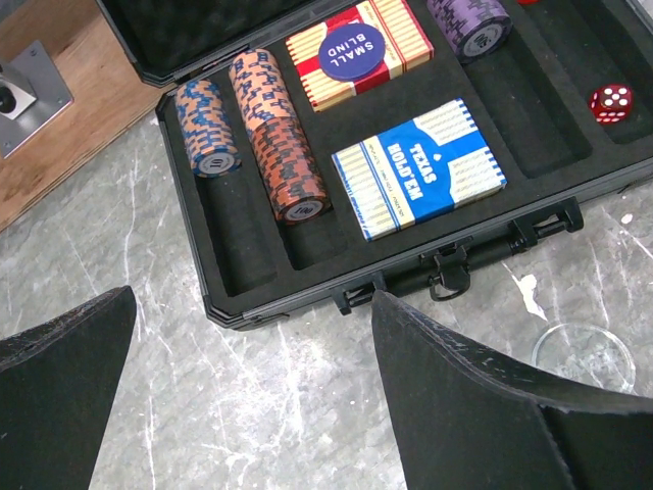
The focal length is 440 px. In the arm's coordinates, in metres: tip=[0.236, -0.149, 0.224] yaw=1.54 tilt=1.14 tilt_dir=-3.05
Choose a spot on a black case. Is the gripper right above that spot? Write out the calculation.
Black case: pixel (584, 45)
Spot straight below the gripper: (332, 330)
Error right in the image ≈ 0.183 m
Error up in the image ≈ 0.188 m
Image right, in the arm's axes = (cos(yaw), sin(yaw)) = (cos(1.54), sin(1.54)) = (0.031, 1.000)
Image up, in the arm's axes = (-sin(yaw), cos(yaw)) = (-1.000, 0.031)
Move = error right * image right + error up * image up = 0.183 * (0.031, 1.000) + 0.188 * (-1.000, 0.031) = (-0.182, 0.189) m
Target = tip + move = (0.236, -0.149) + (-0.182, 0.189) = (0.054, 0.040) m
Distance to move = sqrt((-0.182)^2 + 0.189^2) = 0.262 m
Lined up (within 0.02 m)? 0.262 >= 0.02, so no
